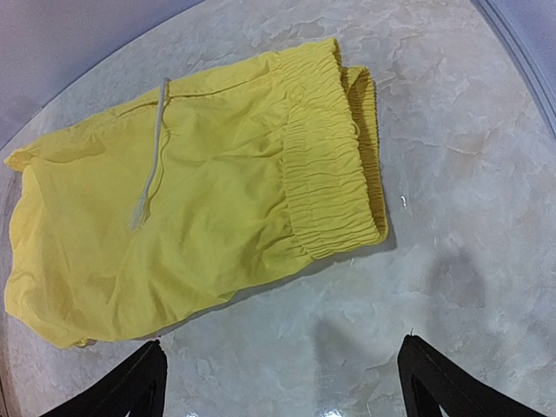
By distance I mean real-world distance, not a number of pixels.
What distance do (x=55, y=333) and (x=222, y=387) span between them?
0.21m

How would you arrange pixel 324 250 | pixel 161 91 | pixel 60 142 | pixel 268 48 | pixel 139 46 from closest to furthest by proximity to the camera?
pixel 324 250 → pixel 161 91 → pixel 268 48 → pixel 60 142 → pixel 139 46

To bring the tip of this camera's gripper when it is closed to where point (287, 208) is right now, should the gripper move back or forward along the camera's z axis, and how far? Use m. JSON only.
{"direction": "forward", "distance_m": 0.080}

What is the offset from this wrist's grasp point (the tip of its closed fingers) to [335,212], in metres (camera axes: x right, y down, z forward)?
(0.029, -0.050, 0.066)

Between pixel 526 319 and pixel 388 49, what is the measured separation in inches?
10.37

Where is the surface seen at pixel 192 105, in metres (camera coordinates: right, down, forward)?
(-0.075, -0.088, 0.238)

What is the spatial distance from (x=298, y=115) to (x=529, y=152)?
19.8 cm

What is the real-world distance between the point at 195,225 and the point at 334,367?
0.491 ft

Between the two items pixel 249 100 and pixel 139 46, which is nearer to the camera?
pixel 249 100

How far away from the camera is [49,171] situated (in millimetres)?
328

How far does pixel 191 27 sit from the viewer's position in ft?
1.05

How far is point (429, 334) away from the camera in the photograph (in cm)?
18.9

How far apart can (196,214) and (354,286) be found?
0.411ft

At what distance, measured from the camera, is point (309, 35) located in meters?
0.27

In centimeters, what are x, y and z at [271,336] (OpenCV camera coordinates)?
(-0.6, 10.4, 22.4)

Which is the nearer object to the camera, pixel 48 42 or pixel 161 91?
pixel 161 91

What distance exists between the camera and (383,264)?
209mm

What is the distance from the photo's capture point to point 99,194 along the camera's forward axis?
0.28m

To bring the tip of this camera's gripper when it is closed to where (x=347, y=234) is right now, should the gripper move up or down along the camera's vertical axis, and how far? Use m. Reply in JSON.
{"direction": "up", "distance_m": 0.037}

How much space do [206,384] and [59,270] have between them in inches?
8.49

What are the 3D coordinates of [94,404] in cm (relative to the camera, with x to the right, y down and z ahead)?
(-4.6, 4.9, 5.2)

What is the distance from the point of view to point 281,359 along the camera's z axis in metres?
0.22

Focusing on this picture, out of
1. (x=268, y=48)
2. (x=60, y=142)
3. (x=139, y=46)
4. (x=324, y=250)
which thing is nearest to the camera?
(x=324, y=250)

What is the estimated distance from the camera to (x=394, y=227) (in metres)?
0.21

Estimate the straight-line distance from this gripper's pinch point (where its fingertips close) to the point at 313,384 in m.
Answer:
0.15

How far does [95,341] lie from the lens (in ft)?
0.92

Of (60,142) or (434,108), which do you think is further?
(60,142)
